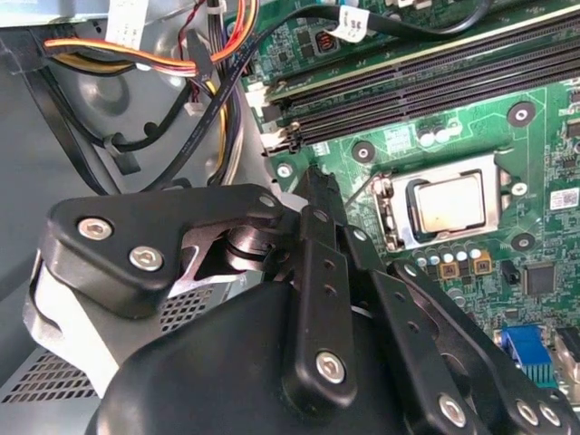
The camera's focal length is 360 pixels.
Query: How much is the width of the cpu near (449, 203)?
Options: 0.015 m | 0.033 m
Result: 0.033 m
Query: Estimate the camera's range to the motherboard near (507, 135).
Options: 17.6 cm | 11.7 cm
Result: 17.6 cm
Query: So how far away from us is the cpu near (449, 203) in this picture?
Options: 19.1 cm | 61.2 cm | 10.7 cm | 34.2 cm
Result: 19.1 cm
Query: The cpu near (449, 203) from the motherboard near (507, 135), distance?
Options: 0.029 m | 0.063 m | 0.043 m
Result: 0.043 m
